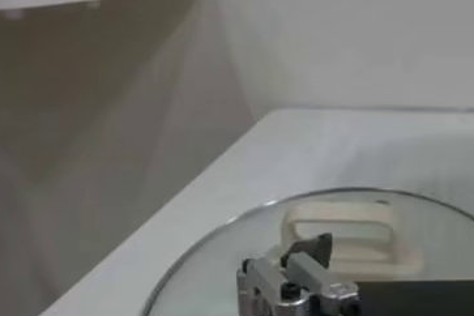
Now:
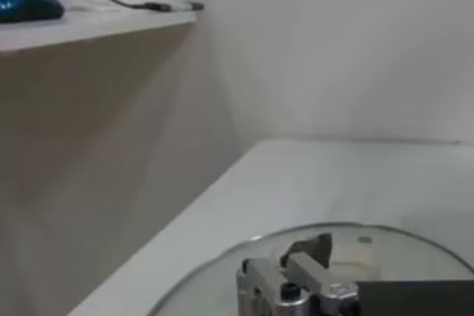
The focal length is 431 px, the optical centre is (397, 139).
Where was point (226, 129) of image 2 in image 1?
[236, 99]
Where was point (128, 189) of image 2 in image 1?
[140, 162]
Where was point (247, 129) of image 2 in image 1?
[257, 99]
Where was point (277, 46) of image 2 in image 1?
[286, 12]
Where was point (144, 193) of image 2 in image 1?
[156, 166]
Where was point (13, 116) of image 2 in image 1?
[23, 89]
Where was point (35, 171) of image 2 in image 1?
[48, 144]
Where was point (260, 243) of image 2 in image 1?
[275, 208]
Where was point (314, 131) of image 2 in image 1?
[325, 100]
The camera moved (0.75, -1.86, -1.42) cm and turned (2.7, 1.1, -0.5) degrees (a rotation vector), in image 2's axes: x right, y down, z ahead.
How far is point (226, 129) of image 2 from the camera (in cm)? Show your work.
Match in image 1: (236, 99)
Lens distortion: small
Corrected for the turn = (236, 99) rotated by (-2.7, -1.1, 0.5) degrees = (227, 118)
Shift in y = 118 - 129 = -11 px
Pixels from centre = 118 - 139 = -21 px
Depth = (focal length * move down - pixels from centre * move ahead) / shift = (431 * (-1.86) - (-21) * (-1.42)) / (-11) = (-801.66 - 29.82) / (-11) = -831.48 / (-11) = 75.6 cm
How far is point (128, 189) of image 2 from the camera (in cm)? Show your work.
Match in image 1: (140, 162)
Lens distortion: small
Corrected for the turn = (140, 162) rotated by (-2.7, -1.1, 0.5) degrees = (127, 181)
Shift in y = 181 - 189 = -8 px, too small to triangulate
Estimated depth ~ 80.6 cm
